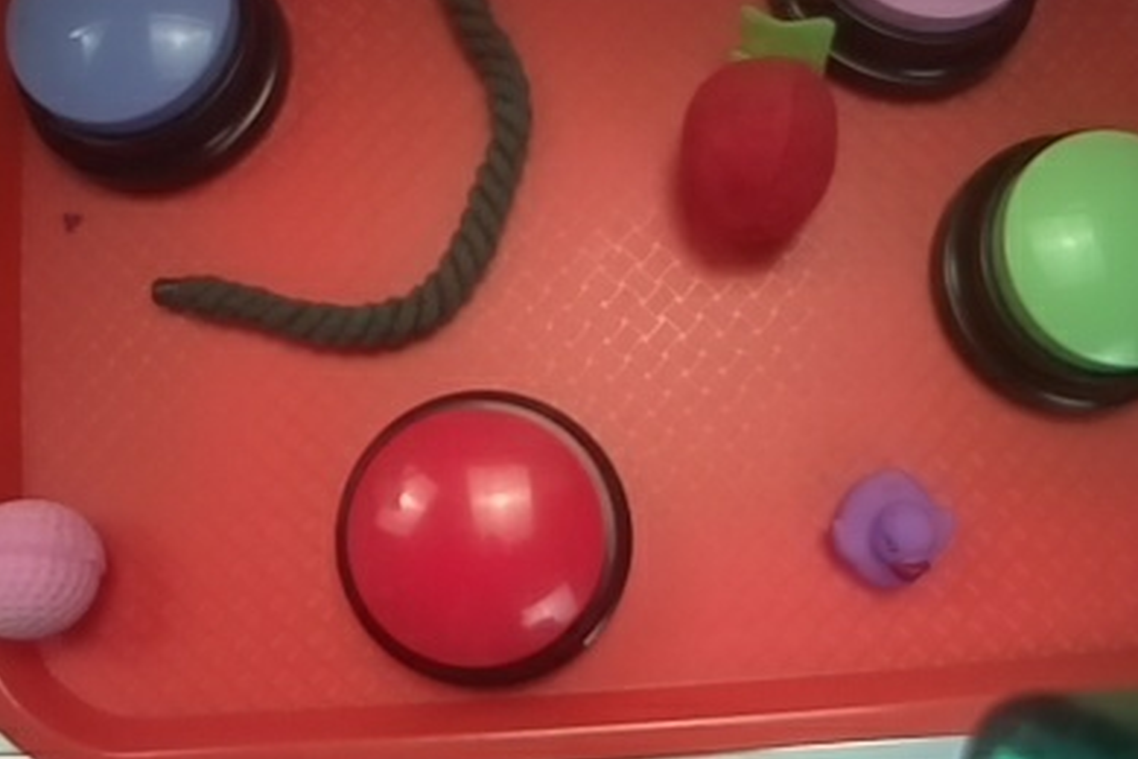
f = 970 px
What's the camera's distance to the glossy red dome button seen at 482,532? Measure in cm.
25.0 cm.

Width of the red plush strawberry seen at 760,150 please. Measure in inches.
1.8 in.

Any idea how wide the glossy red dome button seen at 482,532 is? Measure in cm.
7.9 cm.

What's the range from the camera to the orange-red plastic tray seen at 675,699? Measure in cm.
27.8 cm.

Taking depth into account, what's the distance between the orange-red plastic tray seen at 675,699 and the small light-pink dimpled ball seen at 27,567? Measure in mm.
183 mm.

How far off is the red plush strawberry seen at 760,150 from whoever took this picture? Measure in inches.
10.2 in.

